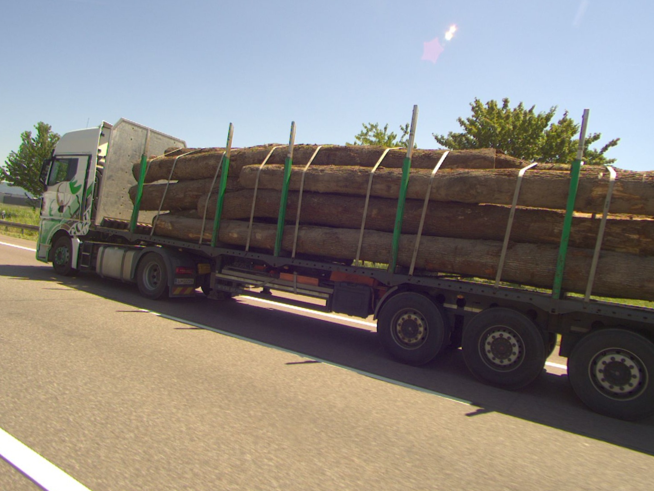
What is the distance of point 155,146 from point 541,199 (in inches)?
338

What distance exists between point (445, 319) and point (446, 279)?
1.88 ft

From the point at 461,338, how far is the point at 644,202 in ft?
8.96

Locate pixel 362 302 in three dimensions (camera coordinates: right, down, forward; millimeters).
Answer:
(559, 856, 6925)

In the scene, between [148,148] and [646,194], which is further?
[148,148]

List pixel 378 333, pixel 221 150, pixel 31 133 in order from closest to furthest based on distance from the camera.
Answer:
pixel 378 333 → pixel 221 150 → pixel 31 133

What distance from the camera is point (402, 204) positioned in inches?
273

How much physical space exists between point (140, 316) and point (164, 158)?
4.77 m

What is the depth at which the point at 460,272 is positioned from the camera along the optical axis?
6.15 meters

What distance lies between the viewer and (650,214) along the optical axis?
5.31 metres

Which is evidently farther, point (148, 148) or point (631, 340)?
point (148, 148)

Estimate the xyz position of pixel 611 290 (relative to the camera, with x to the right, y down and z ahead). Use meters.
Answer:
(3.47, 0.53, 5.38)

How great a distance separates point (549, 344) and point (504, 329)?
183 centimetres

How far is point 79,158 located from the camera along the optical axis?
36.9ft

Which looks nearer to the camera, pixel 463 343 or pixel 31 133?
pixel 463 343

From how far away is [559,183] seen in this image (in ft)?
18.6

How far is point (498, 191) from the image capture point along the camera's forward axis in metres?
6.02

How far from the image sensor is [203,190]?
935 centimetres

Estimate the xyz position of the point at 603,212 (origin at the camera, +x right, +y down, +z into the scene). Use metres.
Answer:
(3.63, -0.42, 5.79)

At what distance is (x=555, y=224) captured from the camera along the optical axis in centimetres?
591

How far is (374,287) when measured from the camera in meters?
7.15

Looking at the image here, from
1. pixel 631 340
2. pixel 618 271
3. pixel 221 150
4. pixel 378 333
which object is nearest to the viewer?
pixel 618 271

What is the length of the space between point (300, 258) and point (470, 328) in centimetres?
379
